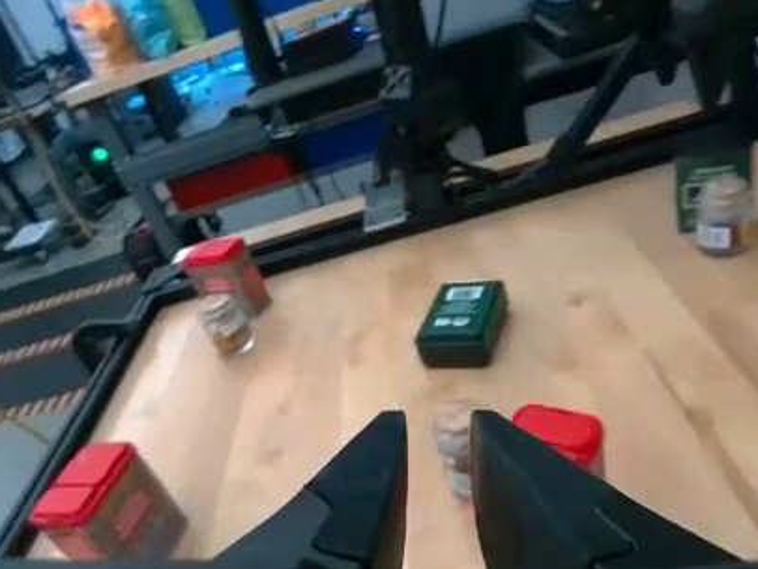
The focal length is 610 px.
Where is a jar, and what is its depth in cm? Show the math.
Location: (221, 315)
Edge pixels: (216, 294), (236, 353)
Apparent size = √((236 - 216)² + (353 - 294)²) = 62 px
Real size ≈ 6.1 cm
Distance from the camera = focal length × real size / apparent size = 610 × 6.1 / 62 = 60.0 cm
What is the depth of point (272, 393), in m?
0.538
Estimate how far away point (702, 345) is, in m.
0.429
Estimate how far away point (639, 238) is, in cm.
56.5
